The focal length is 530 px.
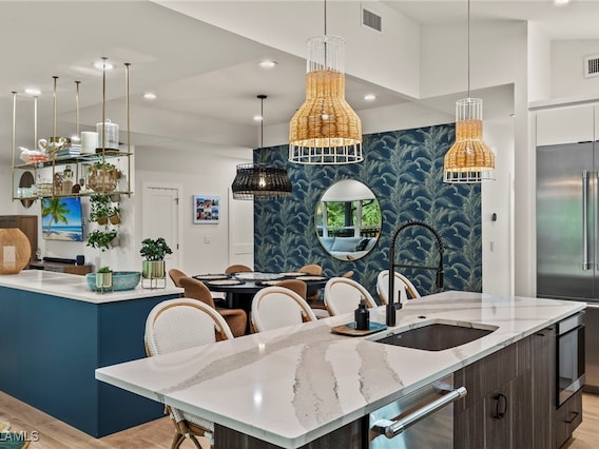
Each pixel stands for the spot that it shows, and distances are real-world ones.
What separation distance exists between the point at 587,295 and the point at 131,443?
11.8ft

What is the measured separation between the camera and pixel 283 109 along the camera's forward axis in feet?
21.9

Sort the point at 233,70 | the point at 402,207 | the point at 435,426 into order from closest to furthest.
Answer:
the point at 435,426 → the point at 233,70 → the point at 402,207

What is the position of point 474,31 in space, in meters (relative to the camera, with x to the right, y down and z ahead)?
(1.58, -1.76, 4.78)

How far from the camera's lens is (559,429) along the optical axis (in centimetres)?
301

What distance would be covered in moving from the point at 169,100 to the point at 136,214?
2246 mm

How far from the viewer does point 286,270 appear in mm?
7619

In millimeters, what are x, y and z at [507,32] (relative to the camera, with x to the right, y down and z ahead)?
(1823, -1685, 4614)

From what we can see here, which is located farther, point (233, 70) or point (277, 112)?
point (277, 112)

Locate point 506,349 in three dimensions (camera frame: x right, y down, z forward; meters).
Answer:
(0.91, 0.55, 2.32)

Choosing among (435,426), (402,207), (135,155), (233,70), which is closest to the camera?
(435,426)

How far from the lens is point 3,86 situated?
447cm

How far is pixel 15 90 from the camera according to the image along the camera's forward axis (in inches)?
180

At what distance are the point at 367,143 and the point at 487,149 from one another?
3473 millimetres

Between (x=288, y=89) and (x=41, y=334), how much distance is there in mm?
3396

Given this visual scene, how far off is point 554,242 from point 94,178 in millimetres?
3727

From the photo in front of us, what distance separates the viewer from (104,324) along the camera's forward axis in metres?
3.42

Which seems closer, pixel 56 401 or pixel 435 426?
pixel 435 426

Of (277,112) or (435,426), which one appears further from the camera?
(277,112)

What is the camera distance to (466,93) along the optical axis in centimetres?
492

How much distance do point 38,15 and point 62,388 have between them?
2.40m

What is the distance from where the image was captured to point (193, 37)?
3.30 metres

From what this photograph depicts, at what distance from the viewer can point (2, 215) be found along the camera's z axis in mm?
9159
